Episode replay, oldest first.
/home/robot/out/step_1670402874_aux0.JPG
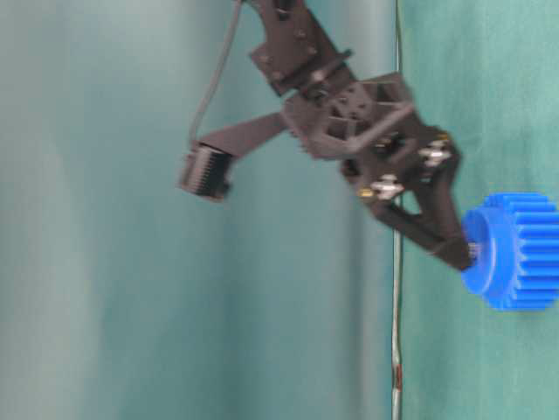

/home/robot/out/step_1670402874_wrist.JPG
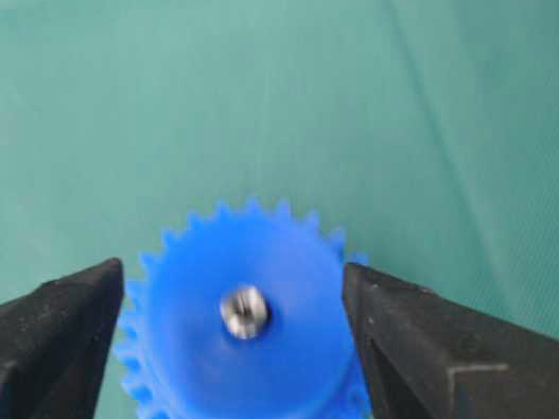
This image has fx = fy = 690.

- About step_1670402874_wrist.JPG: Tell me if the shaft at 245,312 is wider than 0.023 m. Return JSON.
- {"value": false}
